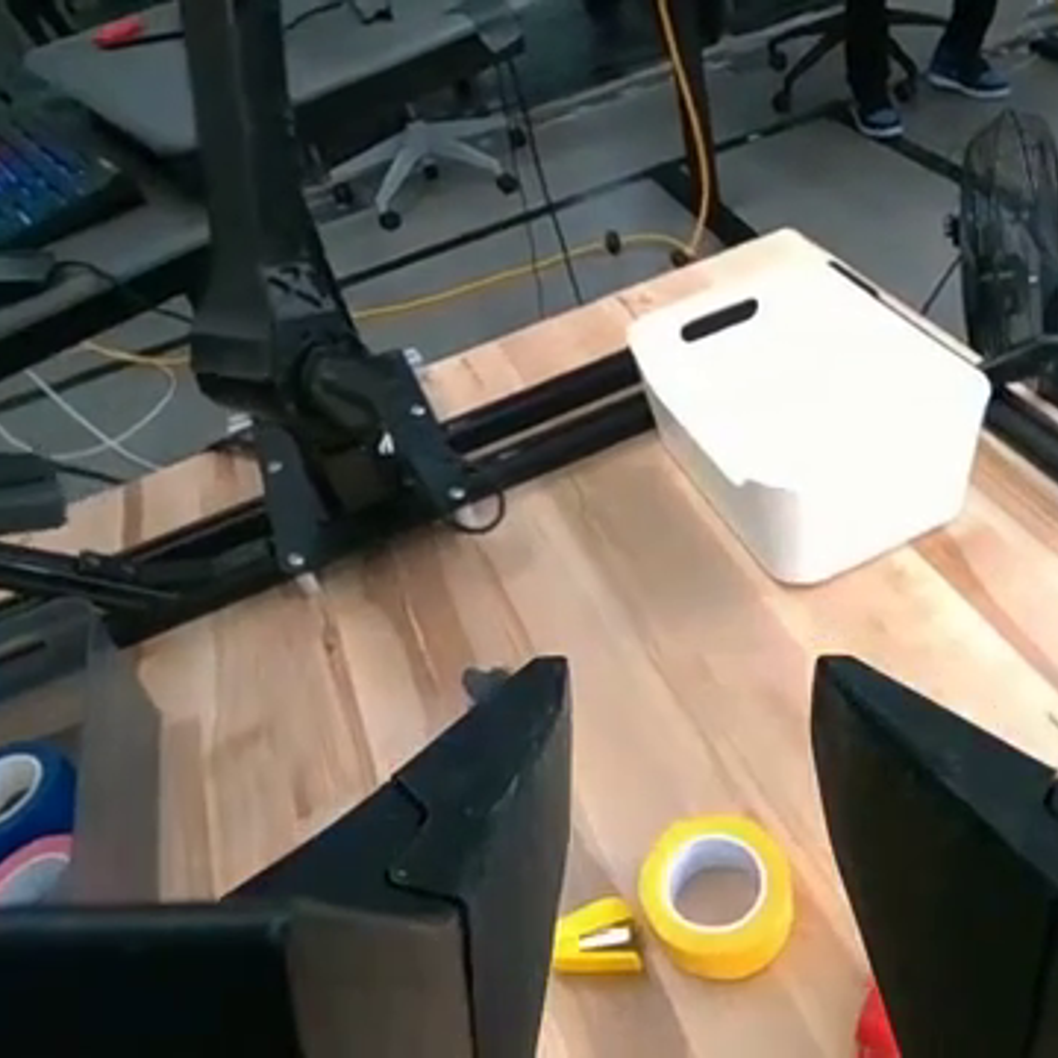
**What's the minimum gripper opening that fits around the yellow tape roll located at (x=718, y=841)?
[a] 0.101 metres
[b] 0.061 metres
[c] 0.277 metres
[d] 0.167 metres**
[b] 0.061 metres

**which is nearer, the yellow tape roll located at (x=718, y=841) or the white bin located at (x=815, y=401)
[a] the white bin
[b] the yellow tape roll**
[b] the yellow tape roll

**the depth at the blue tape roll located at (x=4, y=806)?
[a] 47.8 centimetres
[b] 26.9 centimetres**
[a] 47.8 centimetres

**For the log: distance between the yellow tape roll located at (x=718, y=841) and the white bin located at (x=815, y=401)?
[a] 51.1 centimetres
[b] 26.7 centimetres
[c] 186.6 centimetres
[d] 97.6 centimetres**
[b] 26.7 centimetres

